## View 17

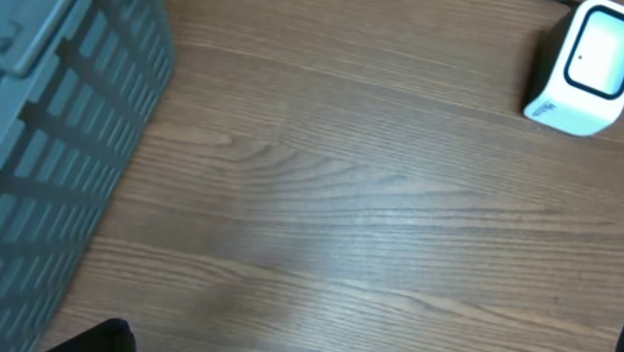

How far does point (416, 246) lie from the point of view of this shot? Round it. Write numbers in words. nineteen inches
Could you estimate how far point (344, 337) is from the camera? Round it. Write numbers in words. eighteen inches
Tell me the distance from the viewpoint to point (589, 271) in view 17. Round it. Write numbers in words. nineteen inches
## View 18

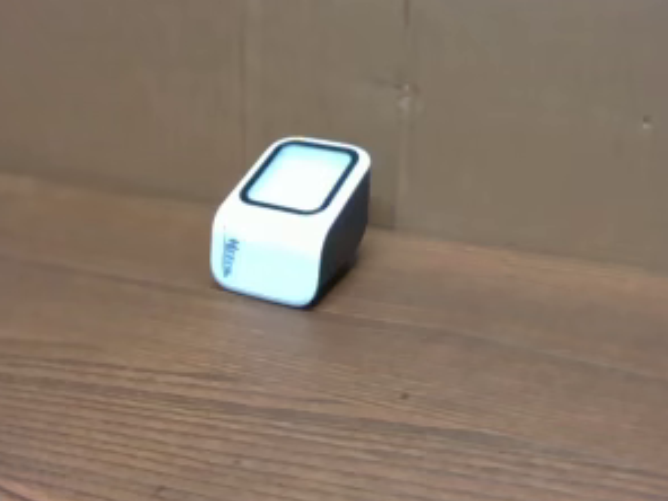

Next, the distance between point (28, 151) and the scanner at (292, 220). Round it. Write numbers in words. sixteen inches
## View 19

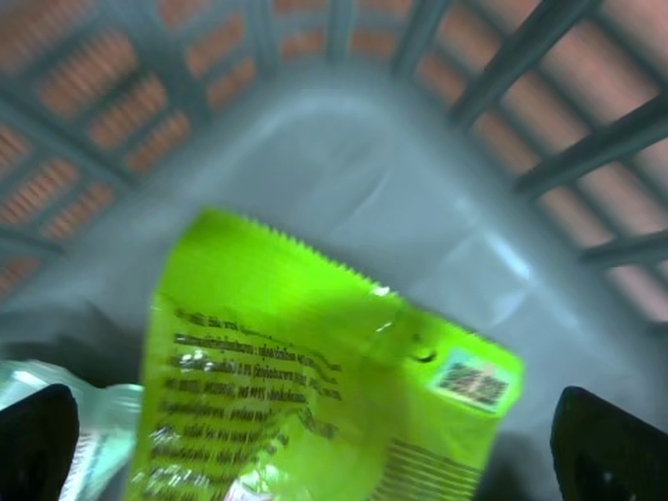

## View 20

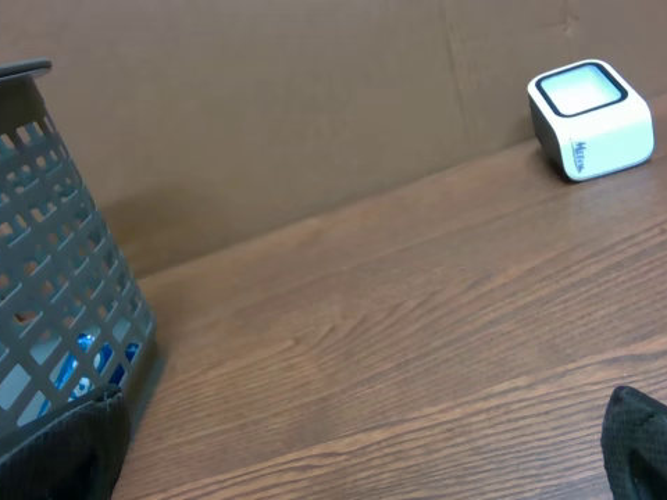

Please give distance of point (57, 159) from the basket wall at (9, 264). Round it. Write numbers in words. four inches
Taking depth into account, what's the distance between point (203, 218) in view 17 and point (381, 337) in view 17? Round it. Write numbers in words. nine inches
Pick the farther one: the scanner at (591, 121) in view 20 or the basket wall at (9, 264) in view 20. the scanner
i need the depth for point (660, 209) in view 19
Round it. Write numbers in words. five inches
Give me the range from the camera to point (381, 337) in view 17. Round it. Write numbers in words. eighteen inches
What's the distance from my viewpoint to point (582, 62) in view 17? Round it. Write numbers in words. seventeen inches
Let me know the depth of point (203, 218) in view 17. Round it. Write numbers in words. eighteen inches
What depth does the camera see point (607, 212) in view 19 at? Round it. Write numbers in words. six inches
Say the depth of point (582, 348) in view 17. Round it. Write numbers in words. eighteen inches
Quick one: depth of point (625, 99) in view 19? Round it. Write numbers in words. four inches
